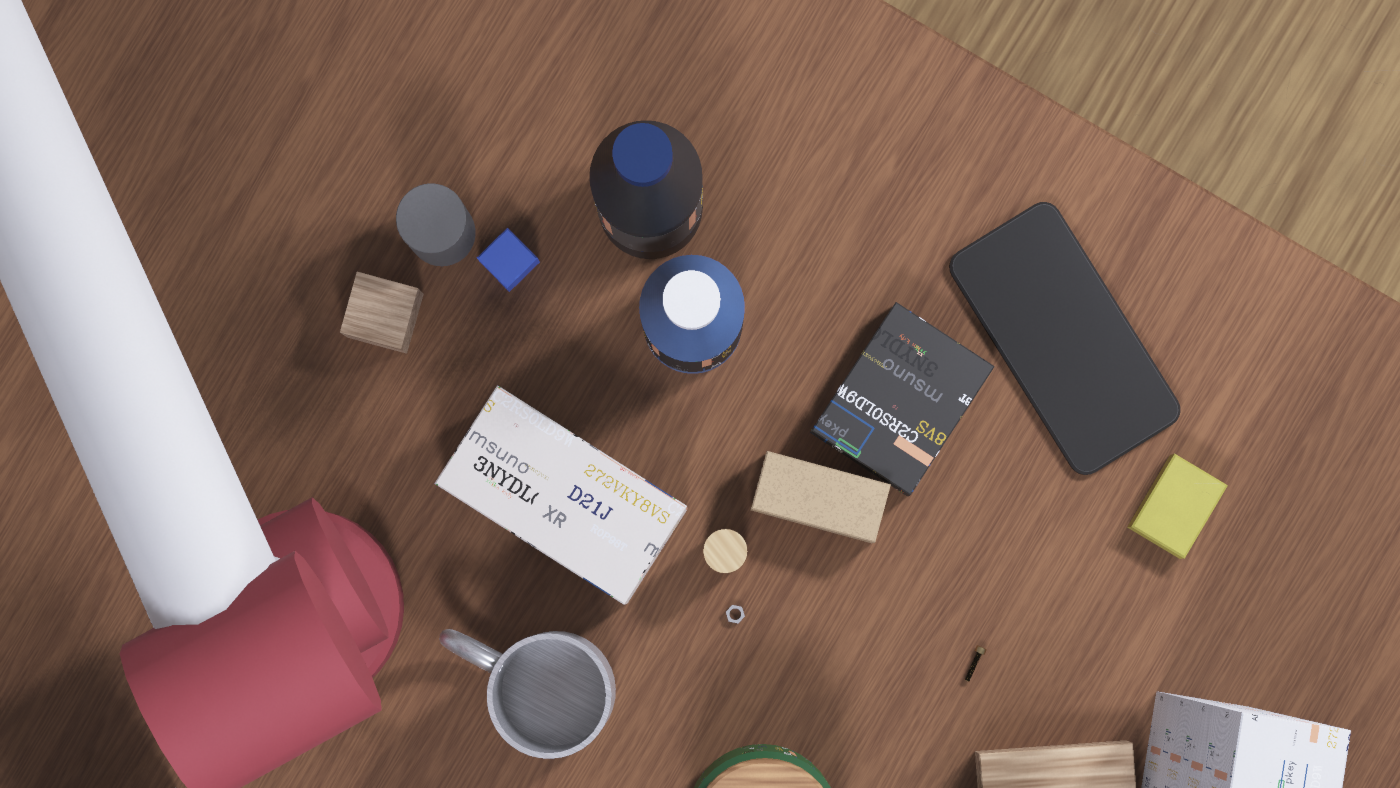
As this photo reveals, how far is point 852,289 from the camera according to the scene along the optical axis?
1.812 meters

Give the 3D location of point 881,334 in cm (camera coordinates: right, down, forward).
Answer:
(10.2, -3.4, 178.2)

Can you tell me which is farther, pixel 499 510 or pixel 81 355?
pixel 499 510

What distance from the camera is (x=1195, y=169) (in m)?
2.651

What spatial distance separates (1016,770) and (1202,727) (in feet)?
0.568

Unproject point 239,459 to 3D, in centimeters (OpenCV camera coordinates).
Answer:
(-26.3, 3.7, 180.7)

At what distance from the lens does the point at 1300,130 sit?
2652 millimetres

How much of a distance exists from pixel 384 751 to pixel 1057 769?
38.0 centimetres

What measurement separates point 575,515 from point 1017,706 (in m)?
0.281

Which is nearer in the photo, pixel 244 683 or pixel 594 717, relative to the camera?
pixel 244 683

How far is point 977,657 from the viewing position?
5.889ft

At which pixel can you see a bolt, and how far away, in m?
(975, 662), 1.795 m

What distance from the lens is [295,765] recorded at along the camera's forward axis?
1.796m

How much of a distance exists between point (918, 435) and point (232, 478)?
45.5cm

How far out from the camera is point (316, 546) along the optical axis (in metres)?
1.624

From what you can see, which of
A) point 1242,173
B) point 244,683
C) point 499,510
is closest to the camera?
point 244,683

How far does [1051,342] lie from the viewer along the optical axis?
1.801 m

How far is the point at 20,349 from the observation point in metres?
1.811
